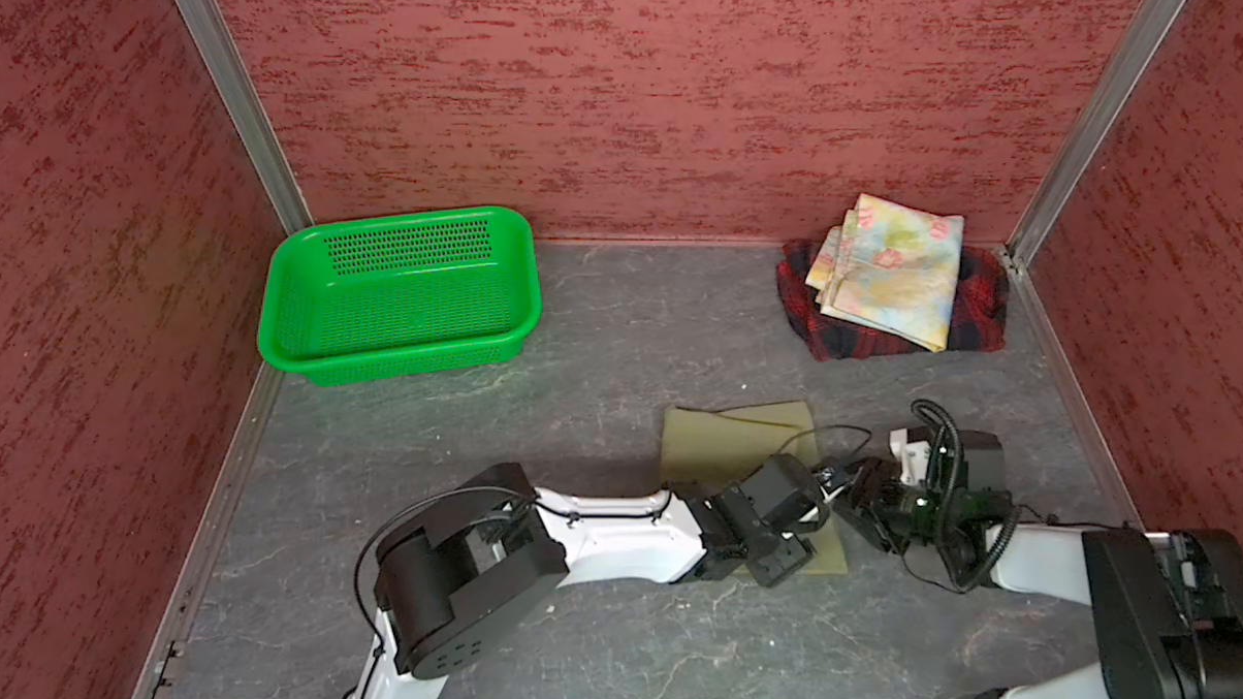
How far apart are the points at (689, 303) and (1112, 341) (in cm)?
60.3
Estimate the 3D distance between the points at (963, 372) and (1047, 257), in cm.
29.8
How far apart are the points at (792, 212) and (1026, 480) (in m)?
0.522
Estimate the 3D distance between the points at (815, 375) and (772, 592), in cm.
32.9
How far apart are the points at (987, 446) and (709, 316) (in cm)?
47.9
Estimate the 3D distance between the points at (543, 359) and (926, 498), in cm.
54.6
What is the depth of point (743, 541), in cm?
69.5
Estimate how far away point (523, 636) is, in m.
0.848
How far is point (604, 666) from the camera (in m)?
0.822
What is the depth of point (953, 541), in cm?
72.3
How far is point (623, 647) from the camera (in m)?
0.836
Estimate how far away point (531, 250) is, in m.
1.100
